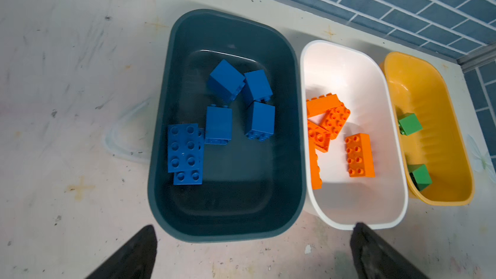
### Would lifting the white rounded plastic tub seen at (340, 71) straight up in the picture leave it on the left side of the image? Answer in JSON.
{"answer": "no"}

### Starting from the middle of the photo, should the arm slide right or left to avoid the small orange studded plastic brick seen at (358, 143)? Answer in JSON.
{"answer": "left"}

